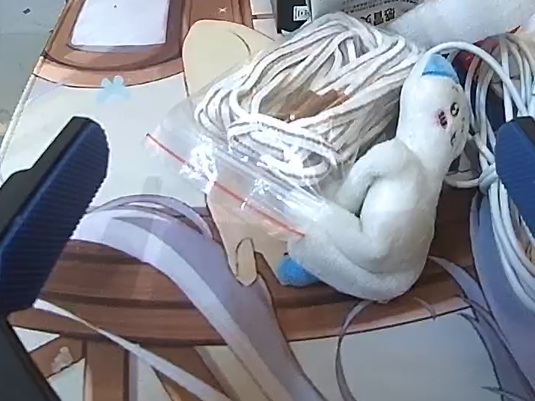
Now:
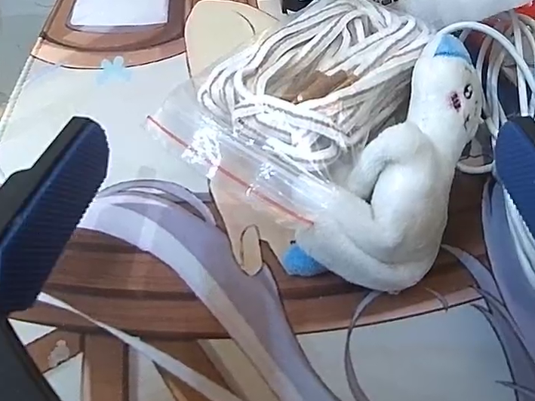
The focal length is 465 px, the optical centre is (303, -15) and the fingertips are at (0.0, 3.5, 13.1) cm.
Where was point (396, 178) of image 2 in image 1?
[384, 193]
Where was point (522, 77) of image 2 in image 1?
[508, 95]
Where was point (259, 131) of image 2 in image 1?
[254, 148]
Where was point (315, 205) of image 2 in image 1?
[306, 218]
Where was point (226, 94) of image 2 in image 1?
[222, 113]
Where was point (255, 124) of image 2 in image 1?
[249, 142]
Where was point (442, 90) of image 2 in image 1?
[429, 109]
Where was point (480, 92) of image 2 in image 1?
[468, 109]
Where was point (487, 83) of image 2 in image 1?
[476, 100]
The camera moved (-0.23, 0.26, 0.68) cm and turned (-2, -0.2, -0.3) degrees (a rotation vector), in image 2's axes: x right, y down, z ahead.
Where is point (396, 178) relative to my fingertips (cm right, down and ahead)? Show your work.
In image 1: (384, 193)
Lens distortion: large, but it mostly cancels out here
With the camera's turn undone = (384, 193) rotated by (2, 0.2, 0.3) degrees = (383, 174)
Disparity in x = 383 - 396 = -13 px
Pixels from centre = 383 - 303 = 80 px
Depth = (focal length * move right - pixels from centre * move ahead) / disparity = (465 * (-0.23) - 80 * 0.68) / (-13) = (-106.95 - 54.4) / (-13) = -161.35 / (-13) = 12.4 cm
Right of the camera: about 2.7 cm
Down from the camera: about 5.6 cm
Offset = (right, down, depth) - fingertips = (2.7, 5.6, 12.4) - (0.0, 3.5, 13.1) = (2.7, 2.1, -0.7) cm
Between the fingers? no
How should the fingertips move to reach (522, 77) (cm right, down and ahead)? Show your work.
In image 1: (508, 95)
Lens distortion: too large to triangulate
Estimated depth: about 15.4 cm
Right of the camera: about 8.0 cm
Down from the camera: about 3.3 cm
Offset = (right, down, depth) - fingertips = (8.0, 3.3, 15.4) - (0.0, 3.5, 13.1) = (8.0, -0.2, 2.3) cm
Between the fingers? no
